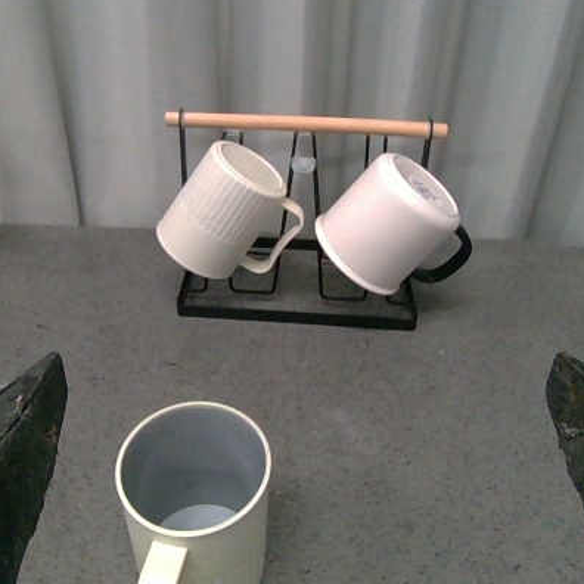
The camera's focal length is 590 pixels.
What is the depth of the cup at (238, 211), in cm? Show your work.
Real span ≈ 11.4 cm
Edge pixels: (196, 274), (270, 166)
Apparent span = √((270 - 196)² + (274 - 166)²) = 131 px
Distance from the camera = focal length × real span / apparent span = 590 × 11.4 / 131 = 51.3 cm
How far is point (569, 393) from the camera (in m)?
0.093
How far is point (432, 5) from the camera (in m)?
0.565
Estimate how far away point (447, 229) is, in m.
0.461
